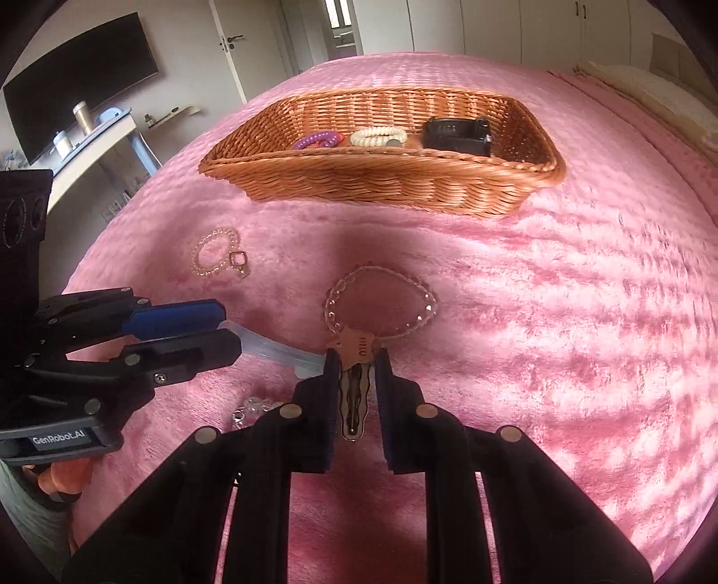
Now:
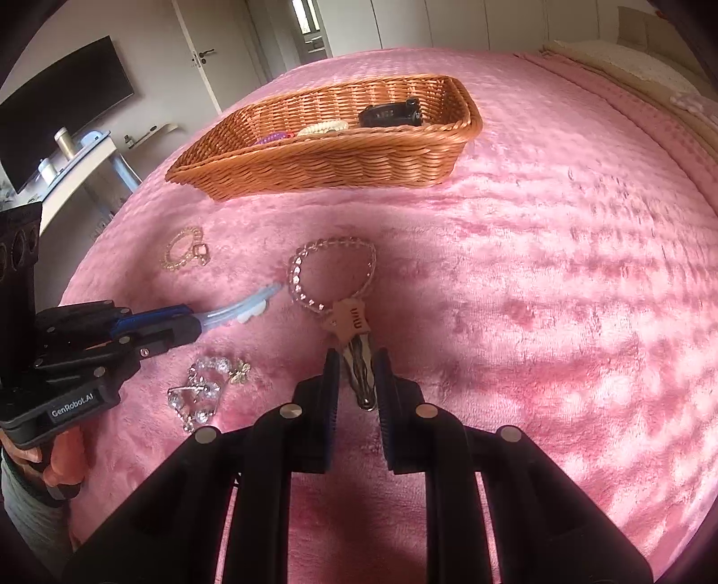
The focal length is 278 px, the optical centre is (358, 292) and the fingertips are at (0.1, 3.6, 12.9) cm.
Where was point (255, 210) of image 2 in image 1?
[303, 220]
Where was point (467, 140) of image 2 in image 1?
[551, 183]
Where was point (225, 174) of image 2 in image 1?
[273, 174]
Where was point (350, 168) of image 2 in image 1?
[422, 189]
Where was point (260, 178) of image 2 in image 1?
[313, 184]
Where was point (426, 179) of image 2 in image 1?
[496, 211]
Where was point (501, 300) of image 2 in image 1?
[569, 356]
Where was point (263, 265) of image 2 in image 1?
[319, 290]
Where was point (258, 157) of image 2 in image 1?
[321, 163]
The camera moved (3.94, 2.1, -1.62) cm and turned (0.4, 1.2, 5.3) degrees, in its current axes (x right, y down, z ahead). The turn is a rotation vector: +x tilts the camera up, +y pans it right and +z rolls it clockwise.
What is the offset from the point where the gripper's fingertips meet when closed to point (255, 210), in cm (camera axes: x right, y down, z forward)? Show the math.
Match in image 1: (303, 220)
Lens distortion: too large to triangulate
Depth: about 22.9 cm
Right of the camera: about -9.2 cm
Down from the camera: about -7.3 cm
Offset = (right, down, depth) - fingertips = (-9.2, -7.3, 22.9) - (0.1, 3.6, 12.9) = (-9.3, -10.9, 10.0) cm
Would closing now pinch that exact spot? no
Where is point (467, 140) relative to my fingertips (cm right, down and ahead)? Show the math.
Match in image 1: (551, 183)
Lens distortion: too large to triangulate
Depth: about 14.3 cm
Right of the camera: about 6.7 cm
Down from the camera: about -9.4 cm
Offset = (right, down, depth) - fingertips = (6.7, -9.4, 14.3) - (0.1, 3.6, 12.9) = (6.6, -13.0, 1.4) cm
Would closing now pinch that exact spot? no
